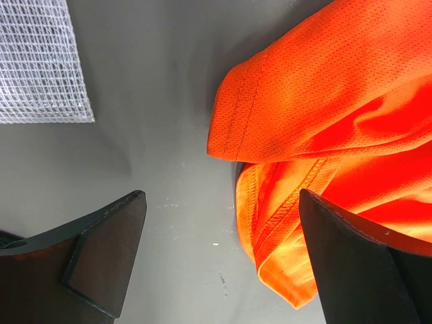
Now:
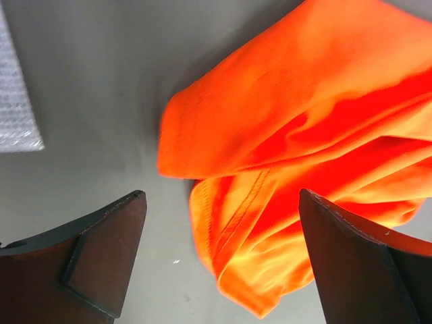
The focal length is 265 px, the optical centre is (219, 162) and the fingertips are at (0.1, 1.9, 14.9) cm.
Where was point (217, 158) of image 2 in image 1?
[272, 143]
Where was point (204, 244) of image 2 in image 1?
[247, 230]
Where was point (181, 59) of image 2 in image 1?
[243, 27]
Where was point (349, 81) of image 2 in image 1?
out of view
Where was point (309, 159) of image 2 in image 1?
[379, 150]
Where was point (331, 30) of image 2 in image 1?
out of view
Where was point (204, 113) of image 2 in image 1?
[264, 90]
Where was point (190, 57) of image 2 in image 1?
[252, 25]
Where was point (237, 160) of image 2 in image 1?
[295, 146]
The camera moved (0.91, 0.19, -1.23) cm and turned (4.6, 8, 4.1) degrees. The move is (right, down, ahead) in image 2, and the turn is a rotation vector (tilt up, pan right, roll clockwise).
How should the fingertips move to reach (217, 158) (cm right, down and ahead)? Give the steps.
Same point in image 1: (272, 143)
Lens distortion: small
With the camera's turn undone = (272, 143) rotated by (-4.6, -8, -4.1) degrees = (234, 162)
Disparity in x = 234 - 217 = 17 px
Pixels from centre = 234 - 219 = 15 px
Depth = (focal length * move right - pixels from centre * move ahead) / disparity = (265 * 0.91 - 15 * (-1.23)) / 17 = (241.15 - (-18.45)) / 17 = 259.6 / 17 = 15.3 cm
Right of the camera = (x - centre x) * depth / focal length = (217 - 219) * 15.3 / 265 = -0.1 cm
Down from the camera = (y - centre y) * depth / focal length = (158 - 162) * 15.3 / 265 = -0.2 cm
From the fingertips = (right, down, depth) - fingertips = (-0.1, -0.2, 15.3) - (0.1, 1.9, 14.9) = (-0.2, -2.1, 0.4) cm
Would closing now pinch that exact spot? no
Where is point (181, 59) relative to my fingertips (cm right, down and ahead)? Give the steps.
Same point in image 1: (243, 27)
Lens distortion: small
With the camera's turn undone = (243, 27) rotated by (-4.6, -8, -4.1) degrees = (197, 53)
Disparity in x = 197 - 181 = 16 px
Pixels from centre = 197 - 219 = -22 px
Depth = (focal length * move right - pixels from centre * move ahead) / disparity = (265 * 0.91 - (-22) * (-1.23)) / 16 = (241.15 - 27.06) / 16 = 214.09 / 16 = 13.4 cm
Right of the camera = (x - centre x) * depth / focal length = (181 - 219) * 13.4 / 265 = -1.9 cm
Down from the camera = (y - centre y) * depth / focal length = (59 - 162) * 13.4 / 265 = -5.2 cm
From the fingertips = (right, down, depth) - fingertips = (-1.9, -5.2, 13.4) - (0.1, 1.9, 14.9) = (-2.0, -7.1, -1.5) cm
Would closing now pinch that exact spot? no
